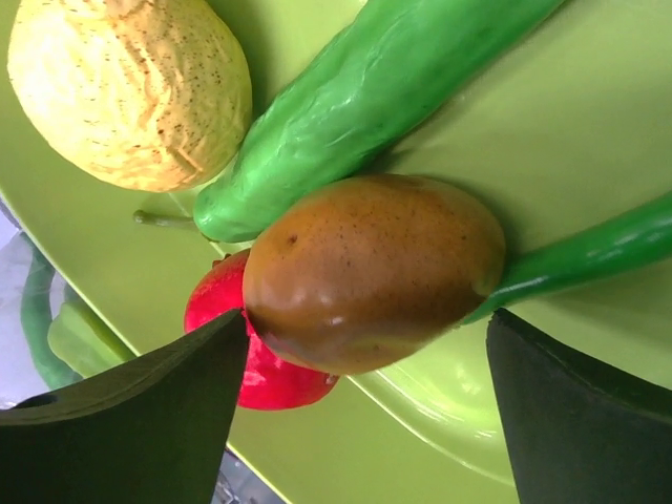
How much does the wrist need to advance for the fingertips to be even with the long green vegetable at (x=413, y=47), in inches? 0.8 in.
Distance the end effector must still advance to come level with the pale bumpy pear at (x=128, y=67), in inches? 1.6 in.
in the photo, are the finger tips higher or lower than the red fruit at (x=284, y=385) Higher.
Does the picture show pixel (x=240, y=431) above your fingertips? No.
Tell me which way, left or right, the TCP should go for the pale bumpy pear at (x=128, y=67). Left.
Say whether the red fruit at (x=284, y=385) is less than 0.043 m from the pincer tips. No.
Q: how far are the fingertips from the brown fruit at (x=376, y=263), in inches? 1.6 in.
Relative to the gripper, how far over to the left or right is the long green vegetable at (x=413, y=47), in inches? 0.4 in right.
